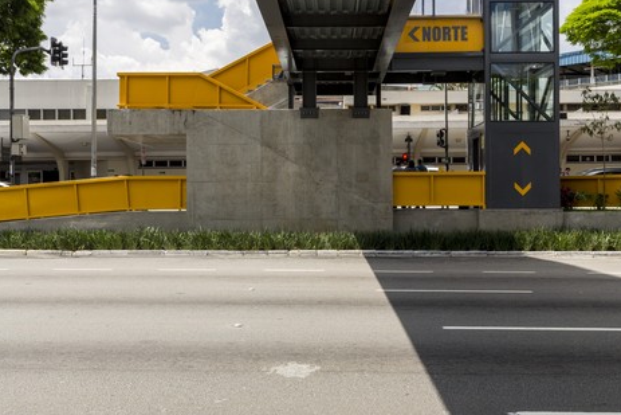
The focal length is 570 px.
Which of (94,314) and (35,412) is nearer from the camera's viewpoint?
(35,412)

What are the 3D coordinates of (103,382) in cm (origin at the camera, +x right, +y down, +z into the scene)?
(-196, 165, 563)

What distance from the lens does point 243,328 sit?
24.9 ft

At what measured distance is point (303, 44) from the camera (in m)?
14.6

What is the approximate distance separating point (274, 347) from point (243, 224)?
10645 mm

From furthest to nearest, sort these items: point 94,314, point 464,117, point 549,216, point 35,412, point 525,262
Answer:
point 464,117 > point 549,216 > point 525,262 > point 94,314 > point 35,412

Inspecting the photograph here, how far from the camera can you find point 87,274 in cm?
1209

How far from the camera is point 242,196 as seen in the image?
1714 centimetres

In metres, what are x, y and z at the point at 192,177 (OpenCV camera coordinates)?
(-3.53, -0.91, 17.13)

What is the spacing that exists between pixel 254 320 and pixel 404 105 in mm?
50762

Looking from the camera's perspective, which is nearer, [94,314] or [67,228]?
[94,314]

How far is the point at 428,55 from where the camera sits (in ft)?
57.7

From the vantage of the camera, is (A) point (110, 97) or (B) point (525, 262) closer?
(B) point (525, 262)

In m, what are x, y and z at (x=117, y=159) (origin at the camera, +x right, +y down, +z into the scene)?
(-16.19, -4.13, 47.94)

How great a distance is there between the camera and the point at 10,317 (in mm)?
8193

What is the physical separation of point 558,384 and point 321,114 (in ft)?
40.4

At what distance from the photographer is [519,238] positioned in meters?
15.6

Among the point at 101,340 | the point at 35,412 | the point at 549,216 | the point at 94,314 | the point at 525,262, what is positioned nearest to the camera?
the point at 35,412

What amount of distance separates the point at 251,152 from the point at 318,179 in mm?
2166

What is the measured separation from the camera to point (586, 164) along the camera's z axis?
47.3m

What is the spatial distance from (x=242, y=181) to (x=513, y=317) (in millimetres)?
10480

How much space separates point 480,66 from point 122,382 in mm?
15042

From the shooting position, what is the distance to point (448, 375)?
18.9ft
